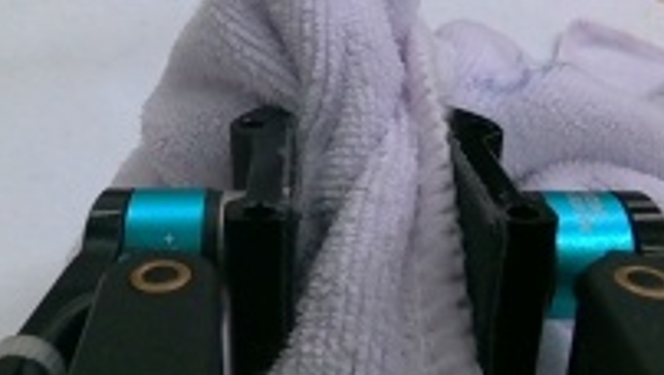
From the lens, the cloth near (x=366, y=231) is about 9.4cm away.
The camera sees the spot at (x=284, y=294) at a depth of 8.4cm.
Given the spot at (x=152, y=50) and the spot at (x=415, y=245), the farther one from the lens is the spot at (x=152, y=50).
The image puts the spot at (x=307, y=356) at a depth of 8.6cm.
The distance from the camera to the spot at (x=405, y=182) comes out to 10.0cm.
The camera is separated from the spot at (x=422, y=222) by 9.8cm.
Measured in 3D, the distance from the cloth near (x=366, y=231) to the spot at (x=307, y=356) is 1.8cm.
